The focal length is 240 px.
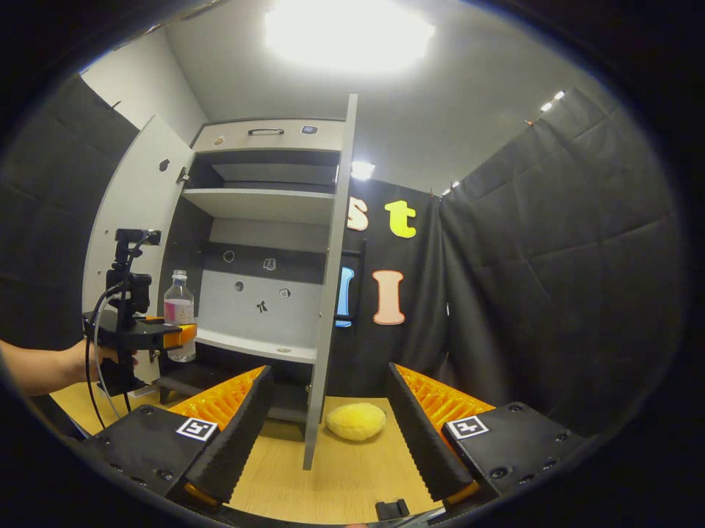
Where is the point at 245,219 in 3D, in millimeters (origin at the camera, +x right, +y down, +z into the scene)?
(-412, -200, 829)

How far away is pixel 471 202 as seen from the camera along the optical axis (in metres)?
1.098

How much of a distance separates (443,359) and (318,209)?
1.052 meters

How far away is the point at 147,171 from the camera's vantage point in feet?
1.226

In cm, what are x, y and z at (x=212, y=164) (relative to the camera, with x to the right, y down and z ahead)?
(-50.5, -42.6, 68.0)

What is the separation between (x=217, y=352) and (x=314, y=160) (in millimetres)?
887

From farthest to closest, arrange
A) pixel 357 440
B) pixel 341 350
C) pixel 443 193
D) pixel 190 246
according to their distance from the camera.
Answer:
pixel 443 193 → pixel 341 350 → pixel 190 246 → pixel 357 440

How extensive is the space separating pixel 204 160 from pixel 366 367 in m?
1.244

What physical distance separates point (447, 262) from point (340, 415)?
1.012m

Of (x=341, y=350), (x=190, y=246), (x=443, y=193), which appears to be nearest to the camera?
(x=190, y=246)

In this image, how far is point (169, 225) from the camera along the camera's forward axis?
528 millimetres

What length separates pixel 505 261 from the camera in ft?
2.752

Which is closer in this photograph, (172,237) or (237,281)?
(172,237)

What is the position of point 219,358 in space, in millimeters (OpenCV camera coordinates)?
(-508, 420, 737)

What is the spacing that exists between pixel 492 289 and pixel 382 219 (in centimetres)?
72.6

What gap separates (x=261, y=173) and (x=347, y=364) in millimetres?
1033

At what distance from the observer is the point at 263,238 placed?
0.826m

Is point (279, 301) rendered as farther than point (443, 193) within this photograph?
No

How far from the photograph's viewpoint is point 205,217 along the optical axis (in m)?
0.751

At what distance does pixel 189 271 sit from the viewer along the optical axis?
0.666 meters

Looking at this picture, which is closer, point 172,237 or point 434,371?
point 172,237

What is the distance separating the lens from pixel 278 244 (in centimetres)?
83.2

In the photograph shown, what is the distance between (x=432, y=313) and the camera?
3.843 ft
